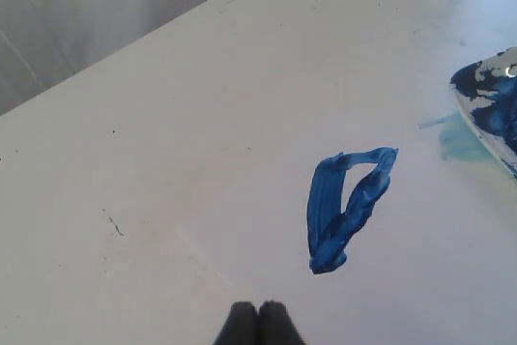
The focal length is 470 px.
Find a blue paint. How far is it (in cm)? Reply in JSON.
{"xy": [332, 227], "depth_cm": 38.7}
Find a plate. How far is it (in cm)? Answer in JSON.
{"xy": [508, 92], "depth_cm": 40.9}
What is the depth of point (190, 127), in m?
0.515
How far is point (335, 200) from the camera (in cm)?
40.3
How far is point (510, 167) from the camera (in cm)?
37.0
